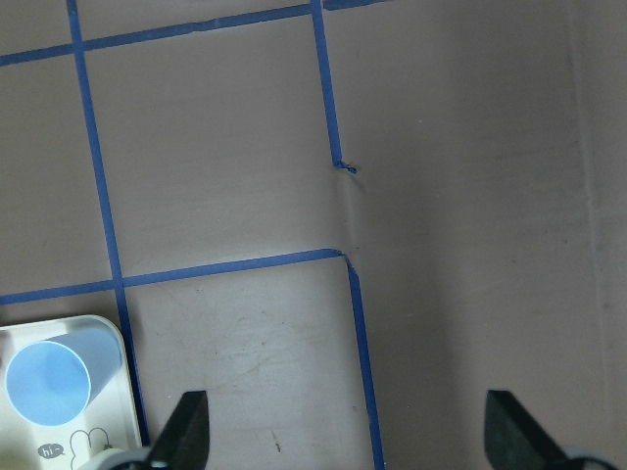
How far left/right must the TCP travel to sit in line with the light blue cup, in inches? left by 10.6
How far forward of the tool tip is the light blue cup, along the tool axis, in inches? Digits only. 10.7
